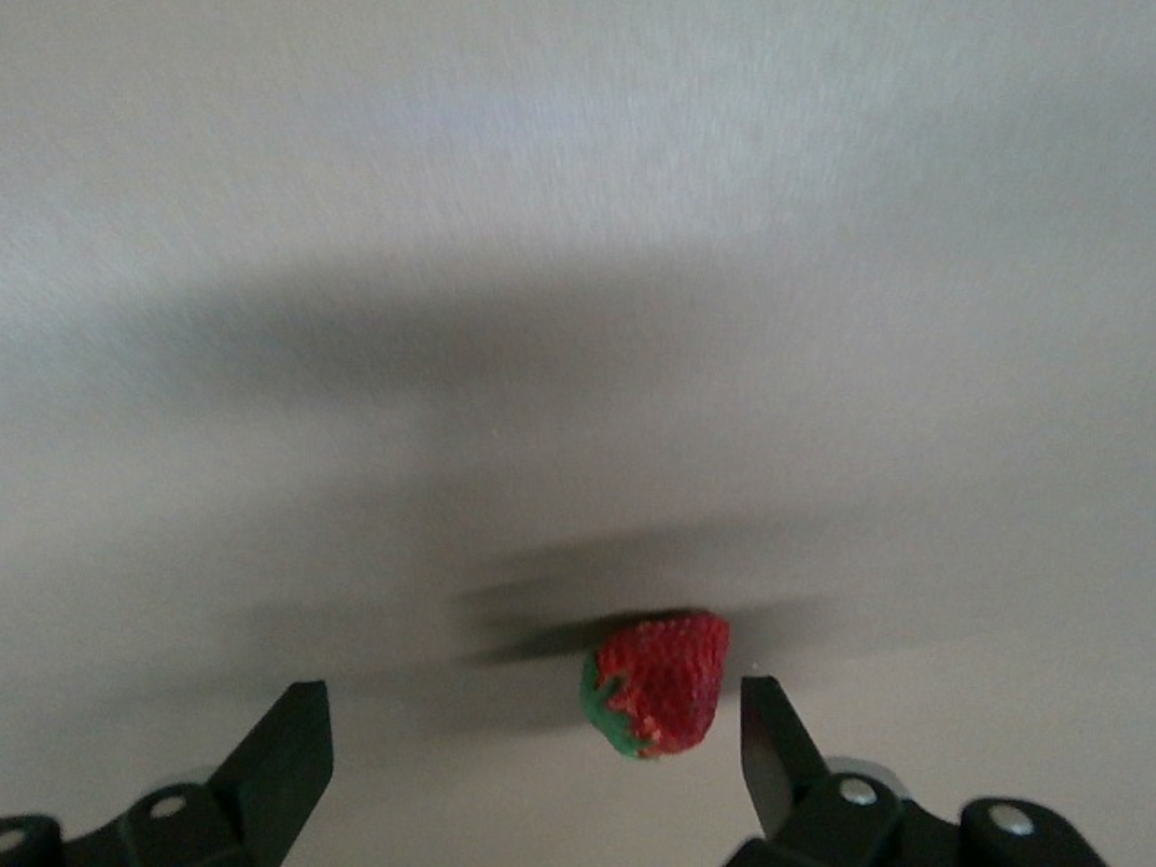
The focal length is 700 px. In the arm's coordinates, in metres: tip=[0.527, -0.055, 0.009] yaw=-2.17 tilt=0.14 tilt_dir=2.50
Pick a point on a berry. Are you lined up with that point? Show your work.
Berry: at (660, 685)
Spot straight below the gripper: (540, 655)
Gap right in the picture ≈ 0.029 m
Gap up in the picture ≈ 0.006 m, ignoring height (the point only appears below the landing spot because of the viewpoint)
Picture right, in the arm's axes = (cos(yaw), sin(yaw)) = (cos(-2.17), sin(-2.17)) = (-0.564, -0.826)
Picture up, in the arm's axes = (-sin(yaw), cos(yaw)) = (0.826, -0.564)
Move = gap right × picture right + gap up × picture up = 0.029 × (-0.564, -0.826) + 0.006 × (0.826, -0.564) = (-0.011, -0.027) m
Target = tip + move = (0.527, -0.055) + (-0.011, -0.027) = (0.516, -0.082) m
Distance to move = √((-0.011)² + (-0.027)²) = 0.029 m
Lined up (within 0.02 m)? 0.029 ≥ 0.02, so no
